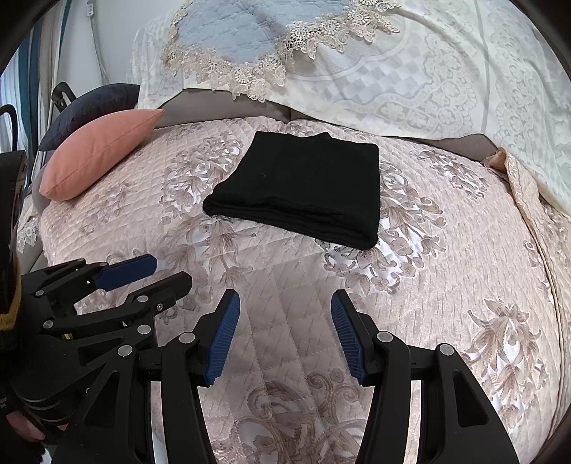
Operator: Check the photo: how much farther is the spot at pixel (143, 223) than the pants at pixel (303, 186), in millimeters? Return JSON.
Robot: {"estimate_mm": 47}
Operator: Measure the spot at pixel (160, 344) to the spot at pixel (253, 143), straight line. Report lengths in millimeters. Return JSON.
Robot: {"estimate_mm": 305}
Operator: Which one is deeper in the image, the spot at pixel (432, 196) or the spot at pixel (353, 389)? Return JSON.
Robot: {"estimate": "spot at pixel (432, 196)"}
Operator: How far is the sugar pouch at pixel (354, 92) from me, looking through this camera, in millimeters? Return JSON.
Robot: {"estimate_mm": null}
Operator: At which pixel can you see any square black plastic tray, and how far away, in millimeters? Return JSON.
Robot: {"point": null, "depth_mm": null}
